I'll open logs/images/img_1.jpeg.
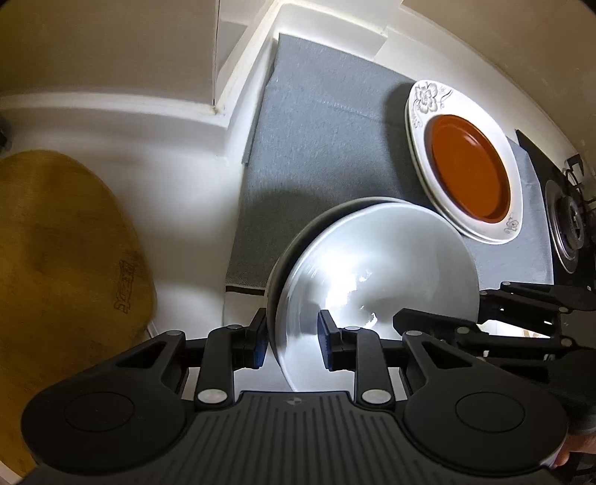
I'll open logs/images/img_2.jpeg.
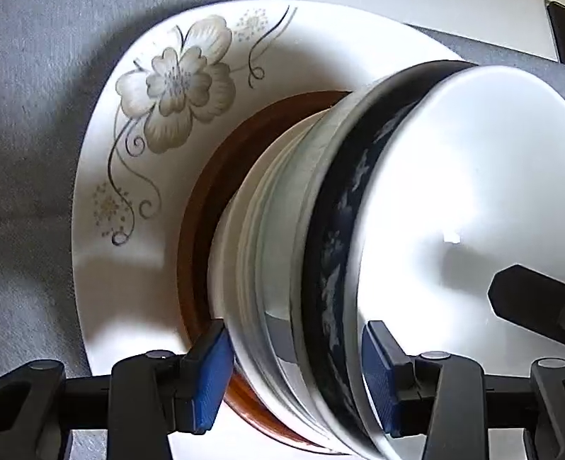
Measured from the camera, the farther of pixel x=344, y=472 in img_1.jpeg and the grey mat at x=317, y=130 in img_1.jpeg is the grey mat at x=317, y=130 in img_1.jpeg.
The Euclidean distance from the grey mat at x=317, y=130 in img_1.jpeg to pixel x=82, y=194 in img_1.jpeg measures 22cm.
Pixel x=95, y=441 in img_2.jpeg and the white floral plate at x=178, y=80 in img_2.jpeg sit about 14cm from each other.
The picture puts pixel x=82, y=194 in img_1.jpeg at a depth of 18cm.
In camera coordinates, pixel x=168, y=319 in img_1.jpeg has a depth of 20cm.
